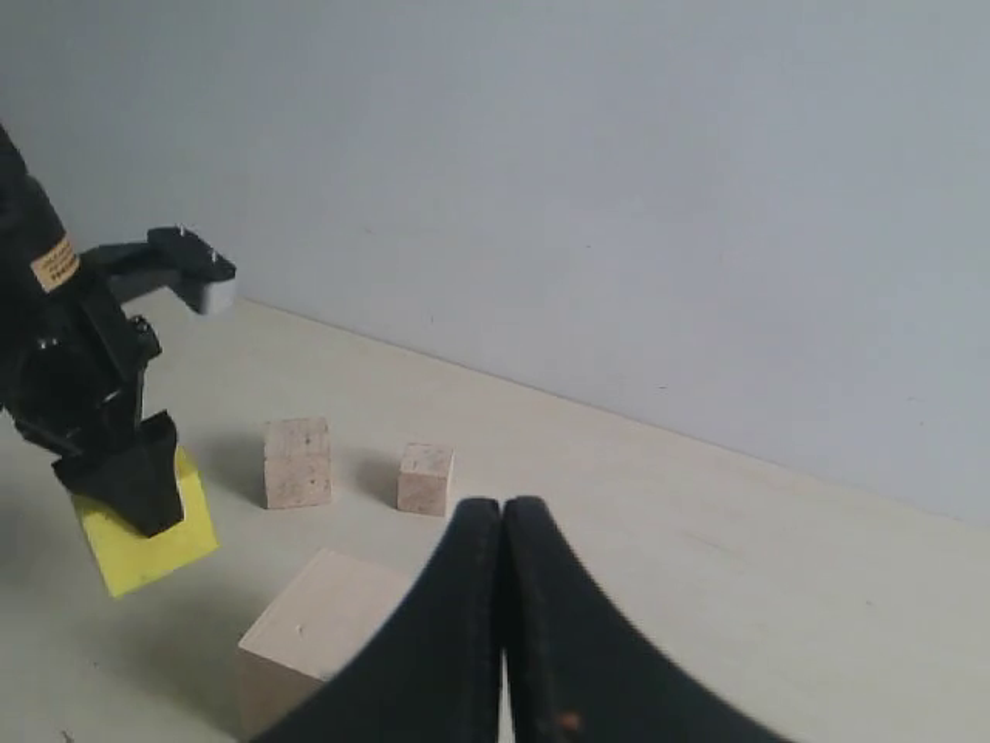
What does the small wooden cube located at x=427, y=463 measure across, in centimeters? It measures about 4.0 cm.
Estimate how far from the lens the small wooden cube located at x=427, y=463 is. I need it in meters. Approximately 0.607 m.
